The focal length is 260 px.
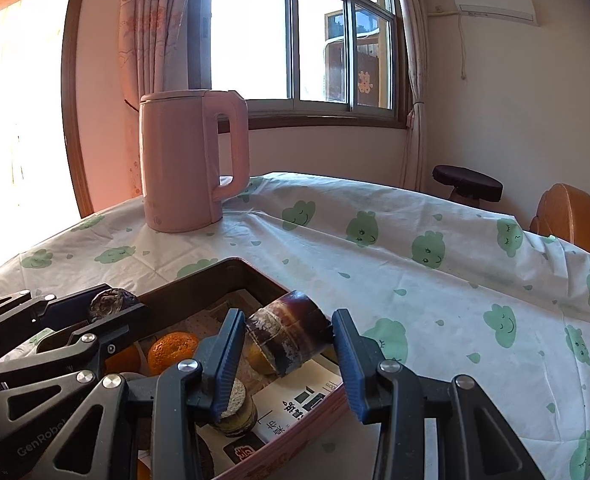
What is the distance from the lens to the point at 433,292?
0.815 ft

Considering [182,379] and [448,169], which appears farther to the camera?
[448,169]

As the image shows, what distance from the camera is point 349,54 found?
1.45 m

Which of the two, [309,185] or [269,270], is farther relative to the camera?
[309,185]

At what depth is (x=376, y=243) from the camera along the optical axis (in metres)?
0.33

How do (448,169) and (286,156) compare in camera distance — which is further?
(448,169)

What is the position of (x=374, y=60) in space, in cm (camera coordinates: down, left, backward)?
(-146.5, -65.8, -169.4)

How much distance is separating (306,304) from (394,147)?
86.10 inches

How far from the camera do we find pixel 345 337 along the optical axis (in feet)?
0.30

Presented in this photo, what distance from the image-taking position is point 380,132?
5.911 ft

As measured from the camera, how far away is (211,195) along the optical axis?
38.6 centimetres

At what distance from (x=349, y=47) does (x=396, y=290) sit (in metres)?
1.84

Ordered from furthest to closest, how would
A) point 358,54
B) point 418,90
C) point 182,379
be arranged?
point 418,90, point 358,54, point 182,379

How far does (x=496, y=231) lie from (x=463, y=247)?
0.06 metres

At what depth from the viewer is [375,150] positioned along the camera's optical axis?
6.022 ft

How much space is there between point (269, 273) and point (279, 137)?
3.818 feet

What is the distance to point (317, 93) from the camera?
58.01 inches

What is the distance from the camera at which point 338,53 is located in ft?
4.75

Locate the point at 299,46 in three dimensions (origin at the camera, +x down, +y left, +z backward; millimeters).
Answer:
(-1104, -33, -1192)

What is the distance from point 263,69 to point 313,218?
3.972ft

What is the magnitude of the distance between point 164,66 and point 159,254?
0.82 meters

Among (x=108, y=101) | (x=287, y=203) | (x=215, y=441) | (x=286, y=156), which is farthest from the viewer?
(x=286, y=156)

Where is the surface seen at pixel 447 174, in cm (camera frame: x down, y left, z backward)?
(-49.0, -112.8, -164.6)
